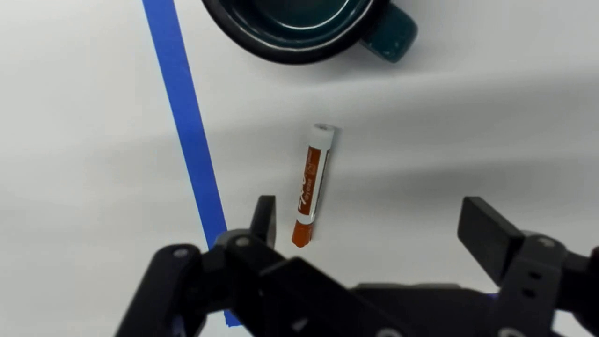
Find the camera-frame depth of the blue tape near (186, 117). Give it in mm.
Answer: Looks like 297 mm.
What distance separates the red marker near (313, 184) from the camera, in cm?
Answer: The red marker near (313, 184) sits about 31 cm away.
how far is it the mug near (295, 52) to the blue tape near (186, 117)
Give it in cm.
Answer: Best guess: 15 cm.
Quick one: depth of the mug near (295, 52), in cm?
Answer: 18 cm or so.
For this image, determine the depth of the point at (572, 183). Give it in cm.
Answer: Around 31 cm.
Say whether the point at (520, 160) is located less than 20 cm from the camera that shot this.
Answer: no
